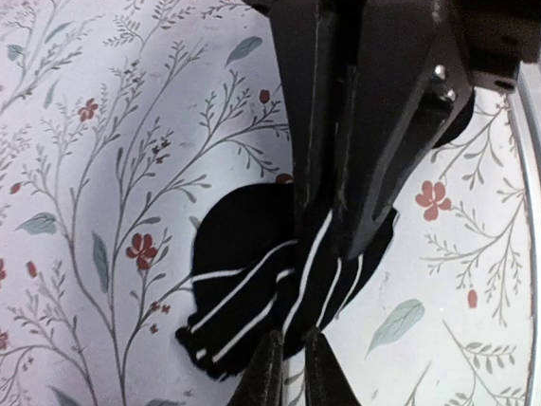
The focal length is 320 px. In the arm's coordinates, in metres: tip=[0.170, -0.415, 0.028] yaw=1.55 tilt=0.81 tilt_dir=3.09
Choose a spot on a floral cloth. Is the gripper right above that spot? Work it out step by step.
Floral cloth: at (117, 146)
Where the gripper would land: (292, 338)
Error right in the image ≈ -0.087 m
Error up in the image ≈ 0.083 m
Image right, in the arm's axes = (cos(yaw), sin(yaw)) = (cos(1.55), sin(1.55)) = (0.021, 1.000)
Image up, in the arm's axes = (-sin(yaw), cos(yaw)) = (-1.000, 0.021)
Move = error right · image right + error up · image up = -0.087 · (0.021, 1.000) + 0.083 · (-1.000, 0.021) = (-0.085, -0.085) m
Target = tip + move = (0.170, -0.415) + (-0.085, -0.085) = (0.085, -0.500) m
Distance to move = √((-0.085)² + (-0.085)²) = 0.120 m
Lined up (within 0.02 m)? 0.120 ≥ 0.02, so no
